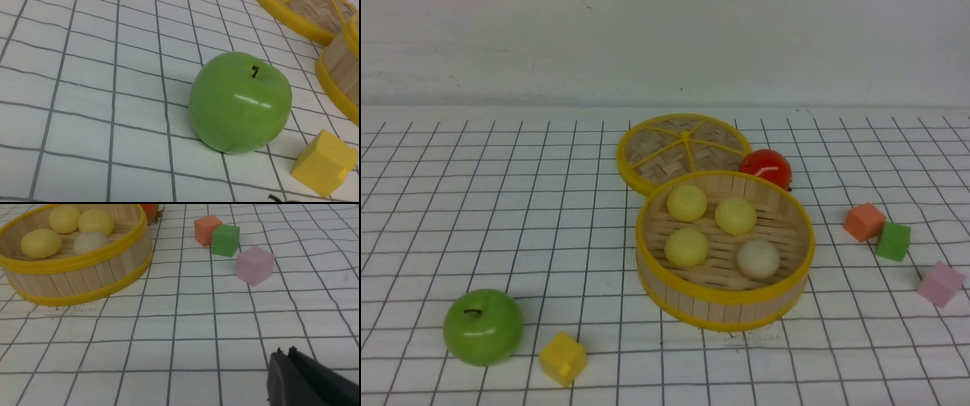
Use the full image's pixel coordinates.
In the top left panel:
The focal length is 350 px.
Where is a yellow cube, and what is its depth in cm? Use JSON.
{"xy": [325, 162], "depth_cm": 27.7}
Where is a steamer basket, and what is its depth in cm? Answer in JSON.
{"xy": [355, 78], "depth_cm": 38.7}
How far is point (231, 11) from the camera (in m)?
0.50
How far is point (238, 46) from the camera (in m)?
0.43
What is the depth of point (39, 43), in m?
0.32
